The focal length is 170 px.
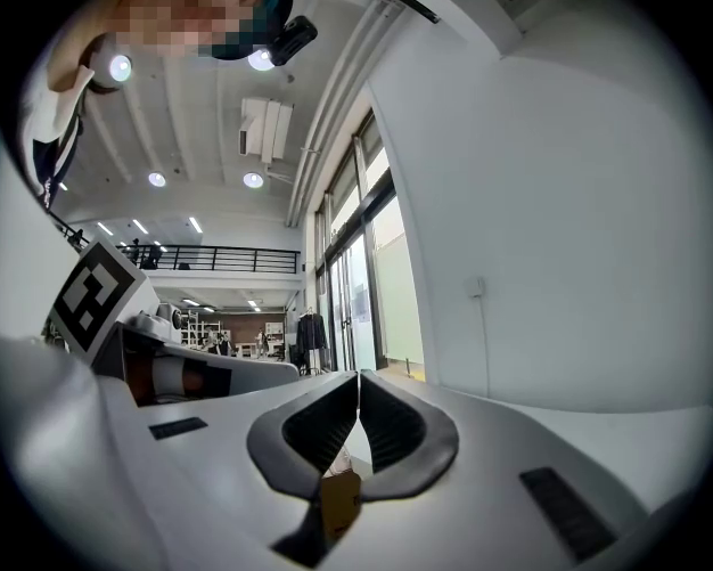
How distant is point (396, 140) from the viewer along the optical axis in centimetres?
122.0

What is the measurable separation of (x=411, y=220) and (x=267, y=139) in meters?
4.174

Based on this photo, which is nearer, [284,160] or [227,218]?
[284,160]

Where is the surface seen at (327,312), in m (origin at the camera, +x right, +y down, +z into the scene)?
(-0.580, 0.547, 3.379)

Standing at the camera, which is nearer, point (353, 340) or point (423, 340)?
point (423, 340)

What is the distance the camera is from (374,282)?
2.033 m

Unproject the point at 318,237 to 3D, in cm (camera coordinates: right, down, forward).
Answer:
(-103.3, -129.4, 449.8)

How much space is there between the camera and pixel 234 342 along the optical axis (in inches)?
205.56

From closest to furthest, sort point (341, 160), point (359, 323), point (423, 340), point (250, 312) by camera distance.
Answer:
point (423, 340) < point (359, 323) < point (341, 160) < point (250, 312)

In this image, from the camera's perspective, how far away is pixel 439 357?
0.853 meters

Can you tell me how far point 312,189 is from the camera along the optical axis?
159.45 inches

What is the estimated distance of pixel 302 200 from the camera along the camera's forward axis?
4593 millimetres

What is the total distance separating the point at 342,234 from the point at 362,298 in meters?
1.148

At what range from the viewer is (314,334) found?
3.082 meters

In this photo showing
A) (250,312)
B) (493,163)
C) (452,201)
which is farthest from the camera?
(250,312)

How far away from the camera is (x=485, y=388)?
593mm

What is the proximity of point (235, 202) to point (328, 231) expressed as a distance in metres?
3.567

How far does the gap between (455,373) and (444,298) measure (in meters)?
0.397

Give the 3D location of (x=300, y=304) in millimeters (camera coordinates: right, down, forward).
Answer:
(-1623, 558, 4799)

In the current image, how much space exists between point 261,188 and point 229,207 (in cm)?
118.0

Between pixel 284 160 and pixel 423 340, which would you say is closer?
pixel 423 340

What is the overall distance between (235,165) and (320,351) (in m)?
5.458

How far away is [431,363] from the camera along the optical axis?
0.875 m
